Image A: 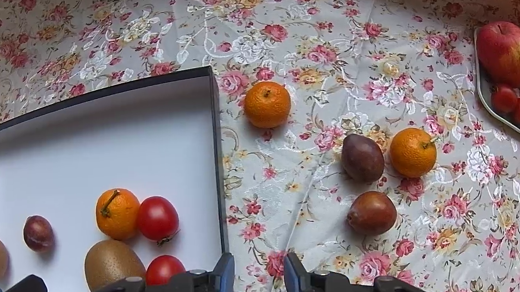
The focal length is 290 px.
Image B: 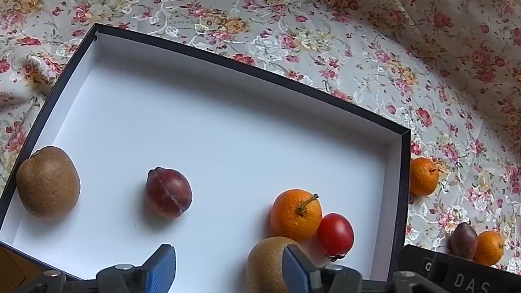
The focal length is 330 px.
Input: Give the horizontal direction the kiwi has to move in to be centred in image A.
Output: Right.
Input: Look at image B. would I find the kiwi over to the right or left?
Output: Left.
